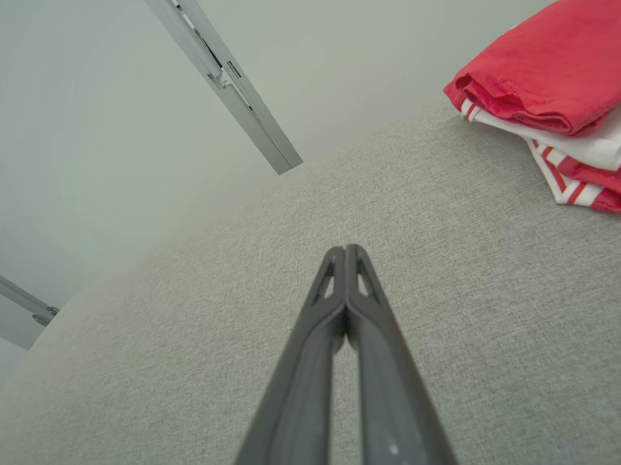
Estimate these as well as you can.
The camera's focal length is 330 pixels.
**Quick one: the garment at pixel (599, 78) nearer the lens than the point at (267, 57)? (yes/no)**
Yes

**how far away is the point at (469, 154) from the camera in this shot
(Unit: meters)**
That's 0.252 m.

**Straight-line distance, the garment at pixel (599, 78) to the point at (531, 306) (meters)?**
0.126 m or so.

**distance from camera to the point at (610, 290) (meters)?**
Approximately 0.140 m.

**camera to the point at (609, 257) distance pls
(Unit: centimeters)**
I'd say 14.8 cm.

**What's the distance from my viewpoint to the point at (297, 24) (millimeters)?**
Roughly 608 mm.

